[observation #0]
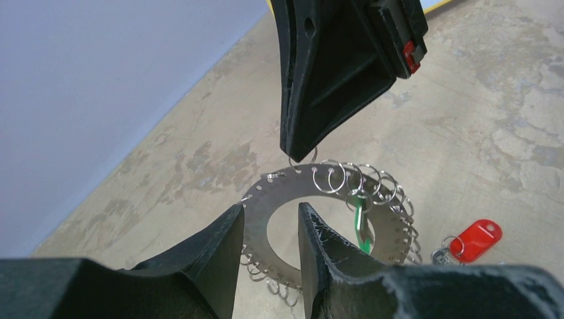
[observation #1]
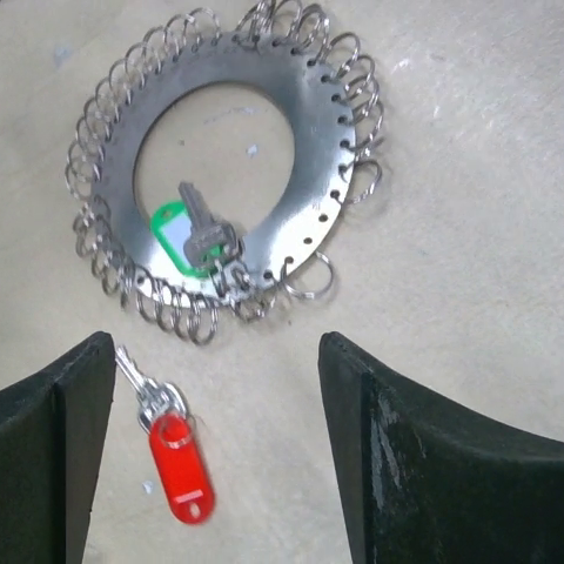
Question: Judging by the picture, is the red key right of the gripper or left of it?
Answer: left

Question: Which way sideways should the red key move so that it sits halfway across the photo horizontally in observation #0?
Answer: left

